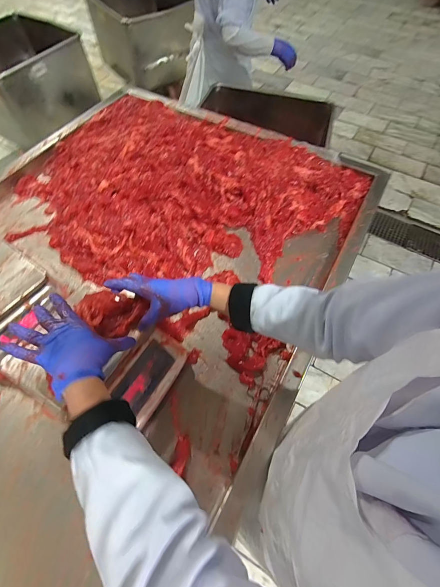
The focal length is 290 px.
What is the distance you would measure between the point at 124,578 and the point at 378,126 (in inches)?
113.24

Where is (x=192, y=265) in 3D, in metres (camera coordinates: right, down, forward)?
(-0.072, -0.072, 0.761)

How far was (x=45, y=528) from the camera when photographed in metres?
0.494

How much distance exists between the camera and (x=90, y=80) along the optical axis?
6.744ft

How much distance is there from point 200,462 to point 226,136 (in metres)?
0.904

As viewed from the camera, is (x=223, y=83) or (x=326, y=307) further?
(x=223, y=83)

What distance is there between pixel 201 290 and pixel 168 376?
21.6 cm

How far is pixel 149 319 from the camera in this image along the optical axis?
487 mm

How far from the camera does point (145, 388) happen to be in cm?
54.5

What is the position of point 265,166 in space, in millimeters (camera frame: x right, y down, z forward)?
(138, -382, 879)

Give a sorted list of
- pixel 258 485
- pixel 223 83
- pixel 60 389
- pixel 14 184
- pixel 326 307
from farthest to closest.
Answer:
pixel 223 83
pixel 14 184
pixel 258 485
pixel 326 307
pixel 60 389

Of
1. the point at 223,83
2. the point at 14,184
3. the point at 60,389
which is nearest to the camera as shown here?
the point at 60,389

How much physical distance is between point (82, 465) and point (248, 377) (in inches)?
14.56

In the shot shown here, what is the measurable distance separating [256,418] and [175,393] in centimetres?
17.4

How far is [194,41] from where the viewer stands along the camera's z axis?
1.483m

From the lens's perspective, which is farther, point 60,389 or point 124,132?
point 124,132

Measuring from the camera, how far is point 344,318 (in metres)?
0.374

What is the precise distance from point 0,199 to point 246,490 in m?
1.042

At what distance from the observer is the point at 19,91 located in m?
1.728

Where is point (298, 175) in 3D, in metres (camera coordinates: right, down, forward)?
(0.239, -0.358, 0.887)

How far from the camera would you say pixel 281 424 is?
54.4 cm

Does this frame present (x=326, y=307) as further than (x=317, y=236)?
No

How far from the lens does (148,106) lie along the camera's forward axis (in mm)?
1047
